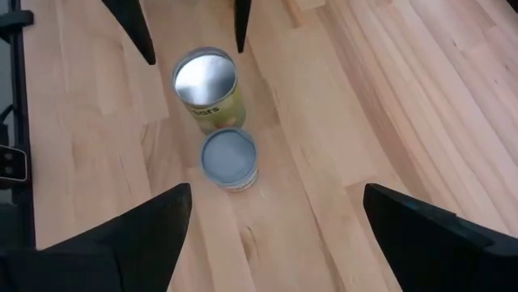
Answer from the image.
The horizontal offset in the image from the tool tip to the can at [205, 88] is 2.4 in left.
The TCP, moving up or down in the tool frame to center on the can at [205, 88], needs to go 0.8 in up.
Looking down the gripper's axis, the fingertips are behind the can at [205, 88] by 6.8 in.
